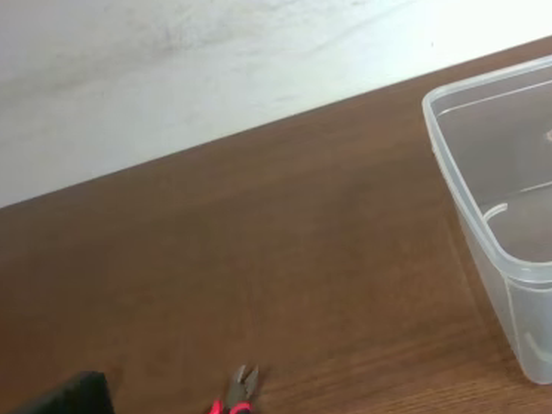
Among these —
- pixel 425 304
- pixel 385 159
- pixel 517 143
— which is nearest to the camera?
pixel 425 304

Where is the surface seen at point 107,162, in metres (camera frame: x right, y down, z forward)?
(-0.215, -0.057, 0.664)

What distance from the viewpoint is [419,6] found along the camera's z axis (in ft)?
1.779

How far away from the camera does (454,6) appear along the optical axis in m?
0.540

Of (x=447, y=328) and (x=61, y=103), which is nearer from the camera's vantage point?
(x=447, y=328)

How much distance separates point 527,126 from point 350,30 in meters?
0.298

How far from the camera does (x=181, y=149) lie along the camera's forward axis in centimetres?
65.1

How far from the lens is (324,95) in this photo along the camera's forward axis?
605 mm

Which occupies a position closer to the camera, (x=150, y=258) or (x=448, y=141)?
(x=448, y=141)

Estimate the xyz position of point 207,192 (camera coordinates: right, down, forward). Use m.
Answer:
(-0.071, -0.016, 0.532)

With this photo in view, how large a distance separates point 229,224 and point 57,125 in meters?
0.306

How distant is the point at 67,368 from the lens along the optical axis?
380 millimetres

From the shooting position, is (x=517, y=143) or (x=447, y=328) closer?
(x=447, y=328)

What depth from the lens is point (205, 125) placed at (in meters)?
0.631

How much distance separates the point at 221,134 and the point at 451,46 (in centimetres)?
30.6

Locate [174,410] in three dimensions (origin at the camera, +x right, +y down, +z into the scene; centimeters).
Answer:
(-6.2, 12.7, 30.8)

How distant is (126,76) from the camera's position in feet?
1.967

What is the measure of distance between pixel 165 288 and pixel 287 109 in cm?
29.6

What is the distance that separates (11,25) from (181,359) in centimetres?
44.2

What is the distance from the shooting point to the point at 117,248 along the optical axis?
501 mm

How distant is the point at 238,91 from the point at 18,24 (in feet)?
0.795

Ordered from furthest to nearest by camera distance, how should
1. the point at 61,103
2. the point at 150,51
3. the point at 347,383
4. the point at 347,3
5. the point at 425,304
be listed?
the point at 61,103
the point at 150,51
the point at 347,3
the point at 425,304
the point at 347,383

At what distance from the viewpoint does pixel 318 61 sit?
0.581 meters
